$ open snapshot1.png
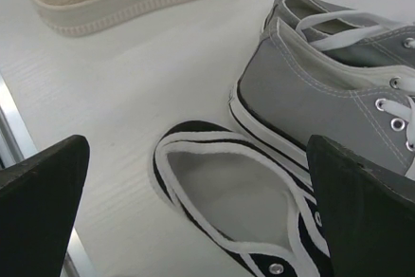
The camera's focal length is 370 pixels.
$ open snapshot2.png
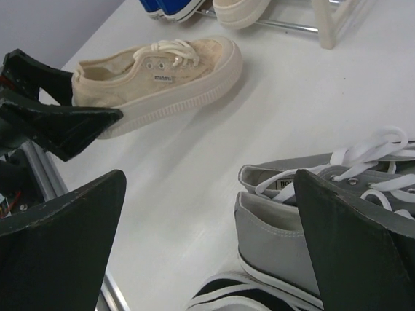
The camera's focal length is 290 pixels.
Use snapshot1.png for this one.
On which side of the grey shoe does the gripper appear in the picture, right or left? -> Left
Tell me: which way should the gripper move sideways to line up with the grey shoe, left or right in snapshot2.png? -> Right
